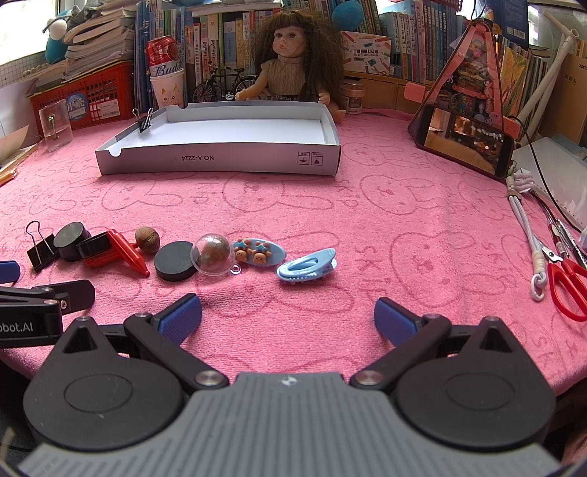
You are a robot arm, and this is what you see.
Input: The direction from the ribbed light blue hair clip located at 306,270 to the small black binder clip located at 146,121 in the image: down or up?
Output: Up
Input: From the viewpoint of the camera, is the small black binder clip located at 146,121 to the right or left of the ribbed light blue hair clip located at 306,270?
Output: Left
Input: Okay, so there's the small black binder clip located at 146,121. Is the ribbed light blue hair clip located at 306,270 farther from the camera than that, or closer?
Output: Closer
